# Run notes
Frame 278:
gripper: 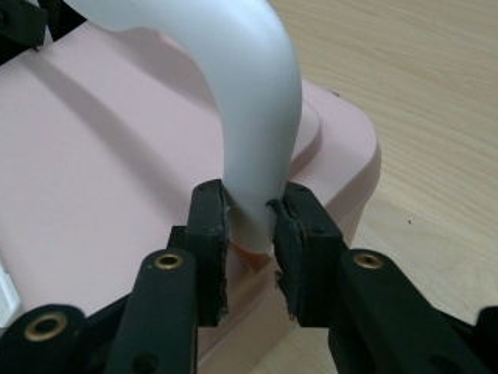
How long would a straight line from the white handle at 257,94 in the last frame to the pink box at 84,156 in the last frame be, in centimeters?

12.1cm

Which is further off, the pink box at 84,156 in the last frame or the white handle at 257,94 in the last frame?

The pink box

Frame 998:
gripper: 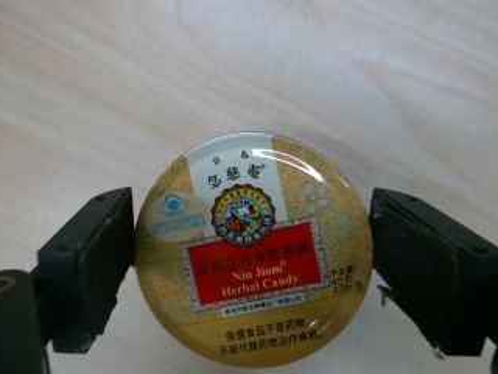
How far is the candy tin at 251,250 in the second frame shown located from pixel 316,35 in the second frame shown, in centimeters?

7.8cm

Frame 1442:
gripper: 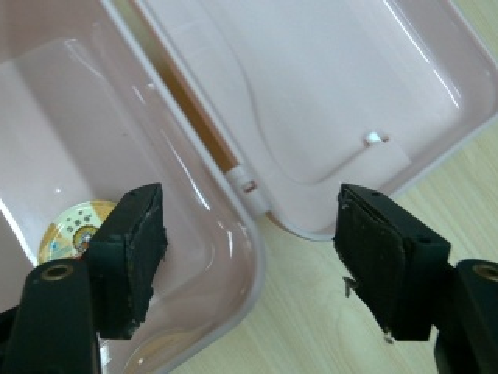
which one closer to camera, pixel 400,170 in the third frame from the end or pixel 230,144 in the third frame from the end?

Pixel 230,144 in the third frame from the end

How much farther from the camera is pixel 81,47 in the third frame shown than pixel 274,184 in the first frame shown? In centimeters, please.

14.8cm

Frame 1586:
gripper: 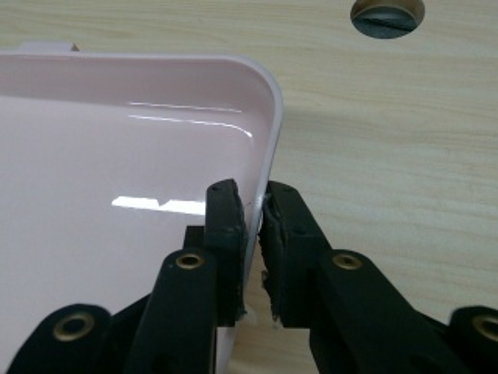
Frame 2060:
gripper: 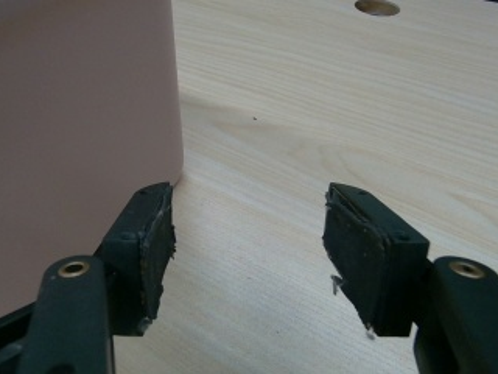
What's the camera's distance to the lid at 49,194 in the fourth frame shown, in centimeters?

18.2cm

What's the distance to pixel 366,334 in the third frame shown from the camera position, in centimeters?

25.6cm

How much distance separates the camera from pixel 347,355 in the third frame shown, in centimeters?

25.1cm

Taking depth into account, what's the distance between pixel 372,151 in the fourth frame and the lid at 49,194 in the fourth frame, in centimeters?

19.5cm

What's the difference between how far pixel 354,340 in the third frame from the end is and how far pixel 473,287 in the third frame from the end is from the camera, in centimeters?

19.0cm

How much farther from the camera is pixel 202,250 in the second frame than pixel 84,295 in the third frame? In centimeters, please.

2.6cm

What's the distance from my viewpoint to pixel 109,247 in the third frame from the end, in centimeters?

6.7cm

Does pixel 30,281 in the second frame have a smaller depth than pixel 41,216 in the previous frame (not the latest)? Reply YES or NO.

YES

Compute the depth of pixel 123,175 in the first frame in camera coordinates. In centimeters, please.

15.5cm

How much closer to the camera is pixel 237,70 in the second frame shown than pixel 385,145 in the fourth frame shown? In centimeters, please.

10.2cm

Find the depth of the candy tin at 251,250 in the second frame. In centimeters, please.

8.3cm

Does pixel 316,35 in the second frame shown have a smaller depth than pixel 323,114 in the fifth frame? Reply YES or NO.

YES

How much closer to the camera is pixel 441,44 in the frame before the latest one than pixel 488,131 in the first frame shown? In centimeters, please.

7.4cm

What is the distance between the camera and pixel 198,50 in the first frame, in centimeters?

7.8cm

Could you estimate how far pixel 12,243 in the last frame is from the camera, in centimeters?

10.6cm

